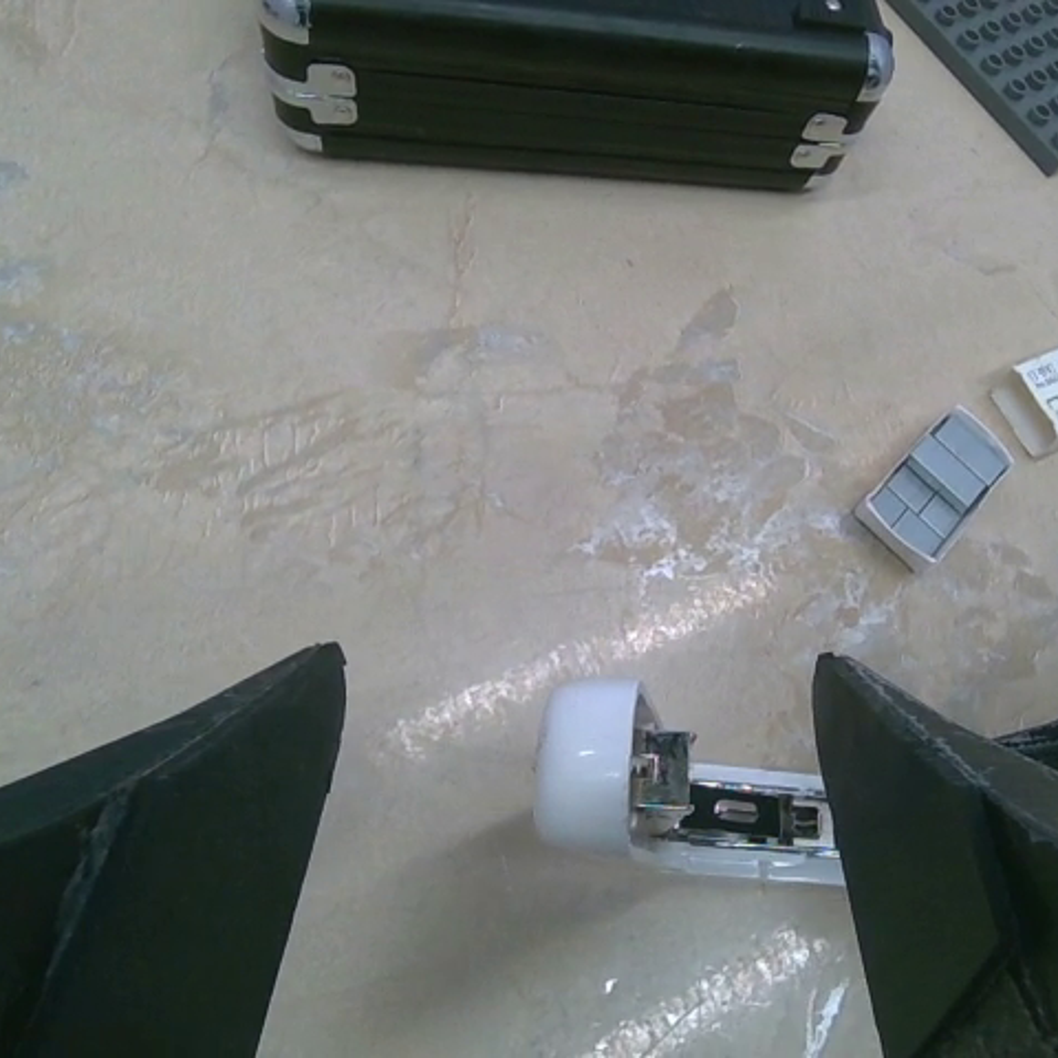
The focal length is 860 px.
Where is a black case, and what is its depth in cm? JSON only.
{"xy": [735, 93], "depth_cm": 28.6}
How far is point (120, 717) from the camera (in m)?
0.219
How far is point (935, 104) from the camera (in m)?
0.379
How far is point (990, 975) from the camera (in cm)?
8.2
